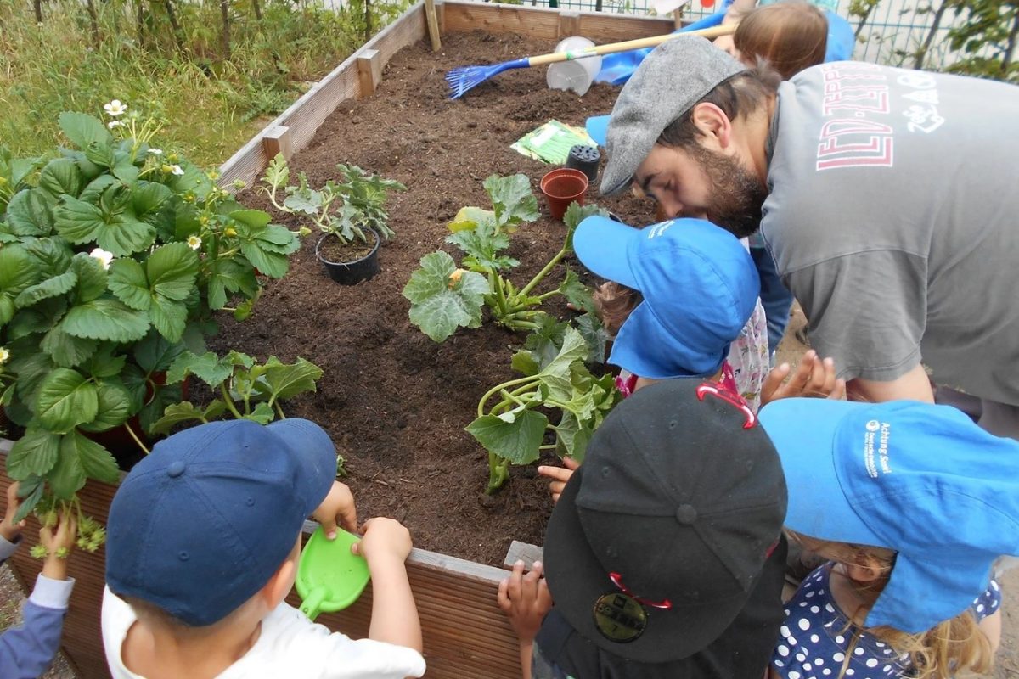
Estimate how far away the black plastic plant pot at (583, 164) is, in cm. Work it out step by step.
Endpoints: (597, 147), (588, 180)
True span ≈ 14.8 cm
Span in the image = √((597 - 588)² + (180 - 147)²) = 34 px
Focal length ≈ 720 px
Depth = focal length × true span / span in the image = 720 × 14.8 / 34 = 313.4 cm
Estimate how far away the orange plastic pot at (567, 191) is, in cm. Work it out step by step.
Endpoints: (560, 167), (560, 220)
True span ≈ 21.5 cm
Span in the image = 220 - 167 = 53 px
Depth = focal length × true span / span in the image = 720 × 21.5 / 53 = 292.1 cm
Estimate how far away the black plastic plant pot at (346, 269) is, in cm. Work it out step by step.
Endpoints: (316, 257), (378, 257)
True span ≈ 22.7 cm
Span in the image = 378 - 316 = 62 px
Depth = focal length × true span / span in the image = 720 × 22.7 / 62 = 263.6 cm
